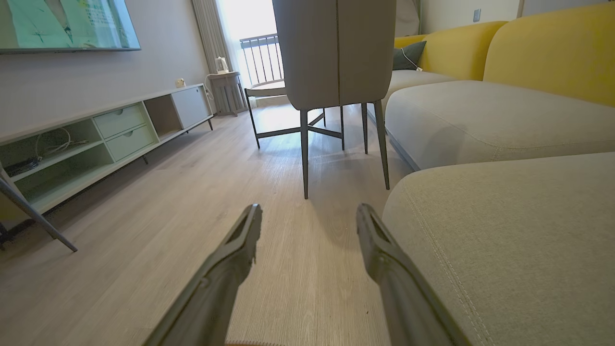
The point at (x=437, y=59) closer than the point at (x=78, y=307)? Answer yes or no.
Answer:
no
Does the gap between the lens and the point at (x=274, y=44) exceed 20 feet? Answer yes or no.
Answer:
no
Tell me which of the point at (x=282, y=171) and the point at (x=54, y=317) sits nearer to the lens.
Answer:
point at (x=54, y=317)
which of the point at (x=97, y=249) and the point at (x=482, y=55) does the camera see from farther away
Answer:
point at (x=482, y=55)
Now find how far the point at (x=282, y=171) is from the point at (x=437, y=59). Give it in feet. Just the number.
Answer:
5.2
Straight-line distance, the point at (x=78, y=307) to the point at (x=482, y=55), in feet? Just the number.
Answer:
7.6
